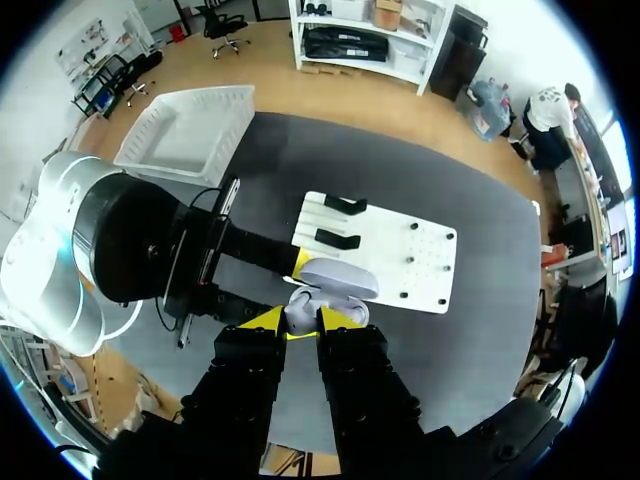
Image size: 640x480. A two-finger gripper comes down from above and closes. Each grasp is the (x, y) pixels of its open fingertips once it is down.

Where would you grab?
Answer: [[333, 255], [338, 229]]

